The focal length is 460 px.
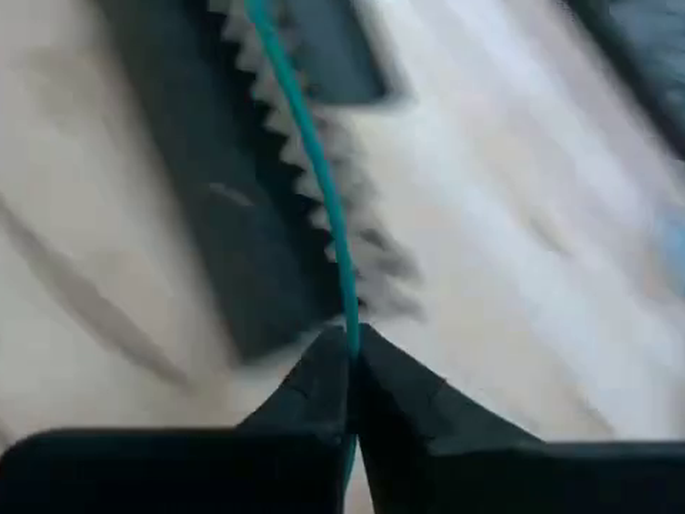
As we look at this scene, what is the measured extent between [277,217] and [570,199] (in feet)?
0.70

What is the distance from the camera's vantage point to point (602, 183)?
33.9 centimetres

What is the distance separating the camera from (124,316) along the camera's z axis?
0.14m

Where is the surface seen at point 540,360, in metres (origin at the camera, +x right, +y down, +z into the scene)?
(0.099, 0.052, 0.242)

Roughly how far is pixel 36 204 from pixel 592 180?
335 millimetres

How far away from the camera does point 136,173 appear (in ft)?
0.53

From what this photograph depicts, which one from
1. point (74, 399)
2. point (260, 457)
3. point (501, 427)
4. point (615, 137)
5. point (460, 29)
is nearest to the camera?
point (260, 457)

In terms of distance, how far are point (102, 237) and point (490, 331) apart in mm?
177

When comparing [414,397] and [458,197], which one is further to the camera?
[458,197]

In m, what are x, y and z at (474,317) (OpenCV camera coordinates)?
(0.063, 0.029, 0.227)

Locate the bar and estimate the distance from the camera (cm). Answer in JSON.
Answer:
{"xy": [301, 186], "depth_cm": 19.1}

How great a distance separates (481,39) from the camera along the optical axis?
319 mm

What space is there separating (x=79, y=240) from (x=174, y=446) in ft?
0.44

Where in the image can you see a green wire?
[334,214]

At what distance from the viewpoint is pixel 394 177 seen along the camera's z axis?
0.757 feet

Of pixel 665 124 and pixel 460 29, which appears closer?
pixel 460 29

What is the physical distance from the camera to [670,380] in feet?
0.98

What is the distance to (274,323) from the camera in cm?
17.0

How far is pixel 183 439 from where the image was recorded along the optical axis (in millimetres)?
33
